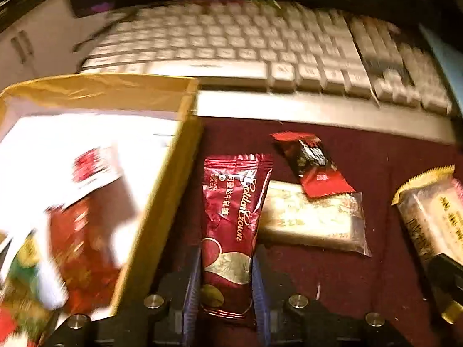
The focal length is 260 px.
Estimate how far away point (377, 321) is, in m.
0.062
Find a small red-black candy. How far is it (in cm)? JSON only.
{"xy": [311, 165], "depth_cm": 16.1}
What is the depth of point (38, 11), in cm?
68.2
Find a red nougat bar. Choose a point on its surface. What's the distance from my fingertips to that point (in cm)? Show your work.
Where the fingertips would meet: at (225, 253), depth ~ 13.1 cm
Red nougat bar: at (231, 229), depth ~ 11.6 cm
Ahead = object depth - fingertip depth = 11.6 - 13.1 = -1.5 cm
Right of the fingertips ~ 0.3 cm
Down from the fingertips ~ -1.5 cm
Distance = sqrt(ahead**2 + right**2 + down**2) = sqrt((-1.5)**2 + 0.3**2 + (-1.5)**2) = 2.1 cm
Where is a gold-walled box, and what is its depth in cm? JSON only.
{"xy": [158, 205], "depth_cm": 12.5}
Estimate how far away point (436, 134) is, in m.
0.193
